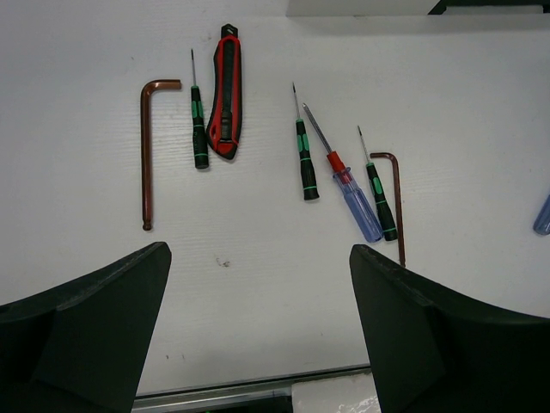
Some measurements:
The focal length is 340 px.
Query: what depth is the spot at pixel <238, 328> at
No need to be exact.
Result: 15 in.
Query: So how far is the spot at pixel <270, 264> from the spot at pixel <394, 69>? No need to be exact.
Result: 12 in.
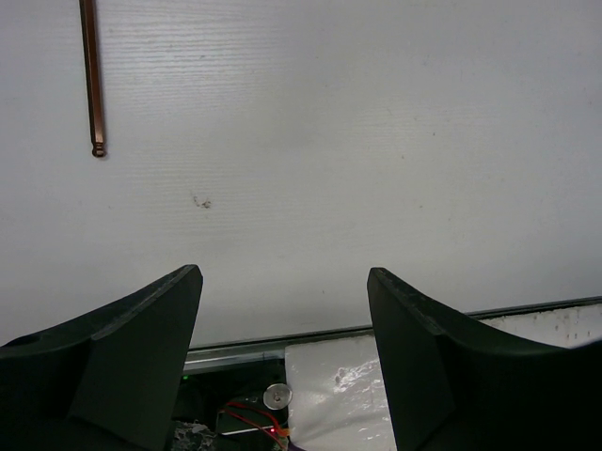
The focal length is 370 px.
Query: what depth is the spot at pixel <312, 92> at
No need to be exact.
Result: 13 in.
Query: So how far is the spot at pixel <492, 180> from the spot at pixel <433, 170>? No need to be exact.
Result: 3 in.
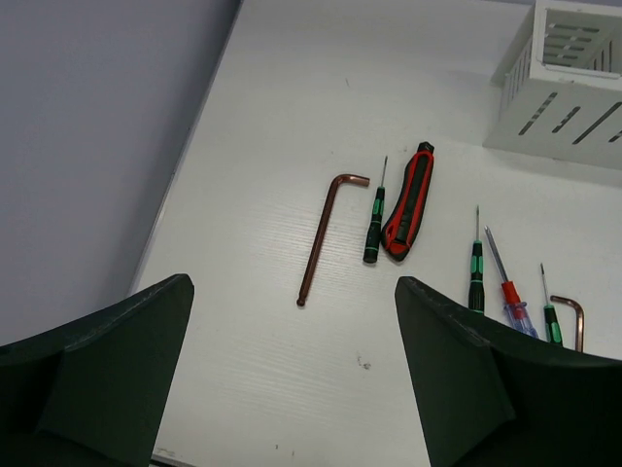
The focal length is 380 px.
Query: what depth is the spot at pixel <41, 58> at
No need to be exact.
Result: 12 in.
Query: So how far is the spot at pixel <487, 388> from the spot at pixel <202, 354>? No need to be exact.
Result: 16 in.
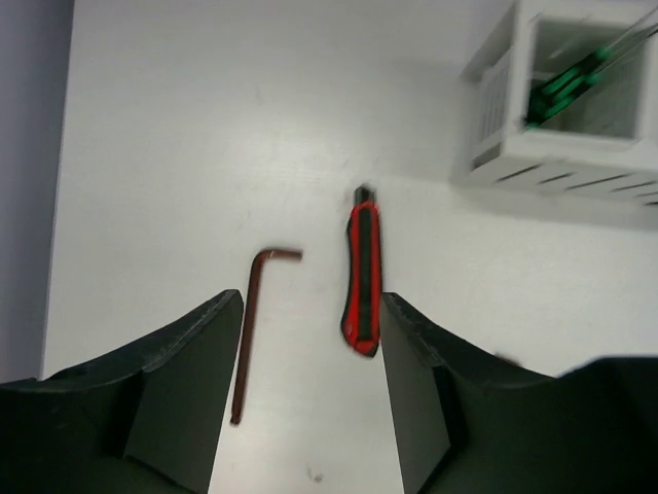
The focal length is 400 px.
Query: what depth is the spot at pixel <549, 224> at
No need to be exact.
Result: 15 in.
Query: So how far is the spot at pixel <22, 274> from the spot at pixel <315, 201>? No need to be exact.
Result: 12 in.
